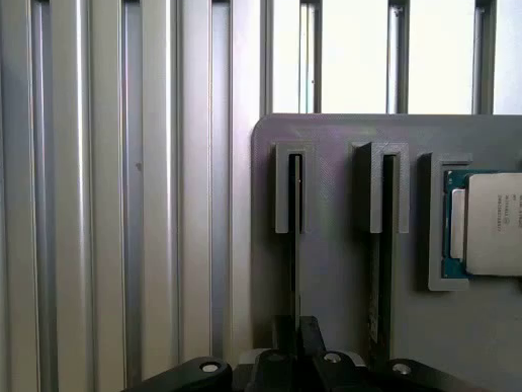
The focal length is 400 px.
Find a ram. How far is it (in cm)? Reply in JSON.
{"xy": [296, 240], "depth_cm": 15.3}
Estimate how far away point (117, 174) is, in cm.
18.1
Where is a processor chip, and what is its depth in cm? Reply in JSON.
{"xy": [510, 224], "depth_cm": 16.1}
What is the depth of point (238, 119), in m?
0.179
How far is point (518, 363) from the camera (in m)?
0.178
